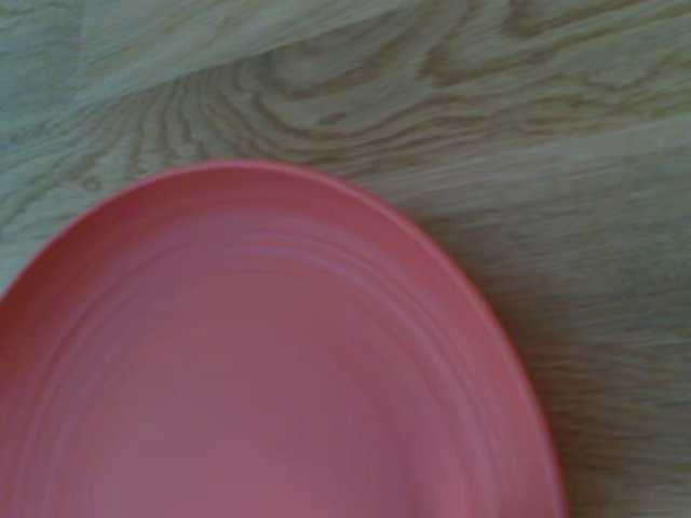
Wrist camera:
<question>Less than 20 cm from the camera: is that where the spot at (659, 439) is?
a) Yes b) No</question>
<answer>a</answer>
<question>Is the separation between the spot at (503, 281) and the camera under 9 cm?
a) No b) Yes</question>
<answer>a</answer>
<question>Please report the distance between the lens and the spot at (409, 180).
a) 12.2 cm b) 8.1 cm c) 5.3 cm d) 18.6 cm</question>
<answer>d</answer>
<question>How far off is the spot at (404, 169) from whoever took this picture?
a) 18.8 cm b) 38.8 cm c) 9.1 cm</question>
<answer>a</answer>
<question>Along the viewing direction, how far away is the spot at (576, 86)?
a) 24.7 cm b) 35.8 cm c) 51.8 cm d) 17.1 cm</question>
<answer>d</answer>
